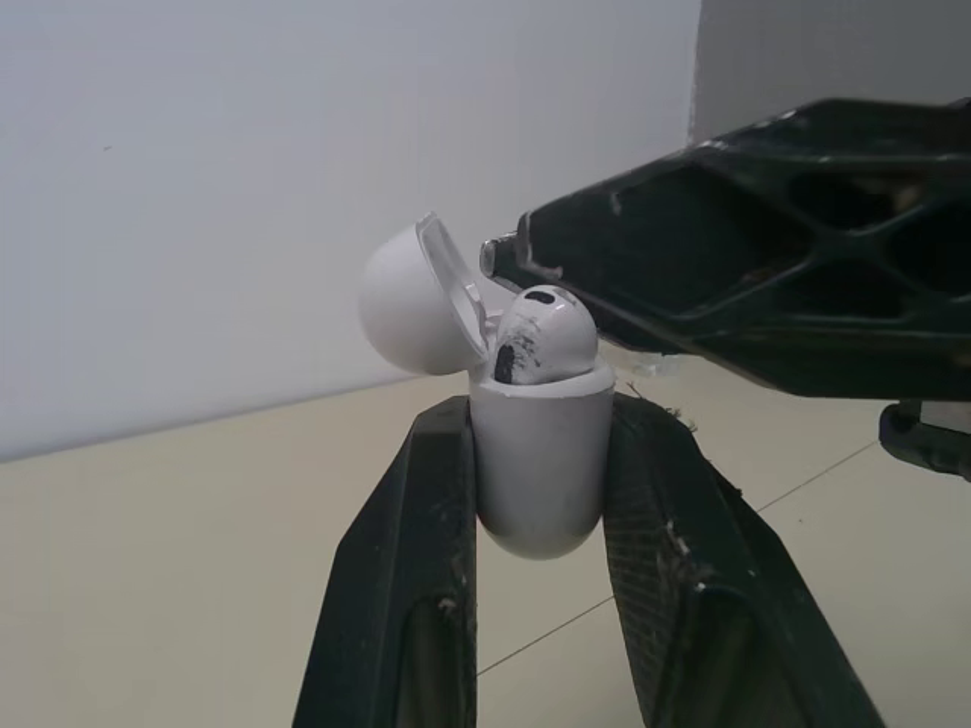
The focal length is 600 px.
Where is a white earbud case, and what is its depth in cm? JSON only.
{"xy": [539, 492], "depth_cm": 7.9}
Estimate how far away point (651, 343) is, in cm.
7.8
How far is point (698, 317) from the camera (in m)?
0.072
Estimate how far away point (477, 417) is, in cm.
8.0
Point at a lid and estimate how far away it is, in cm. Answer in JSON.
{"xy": [407, 298], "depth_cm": 7.3}
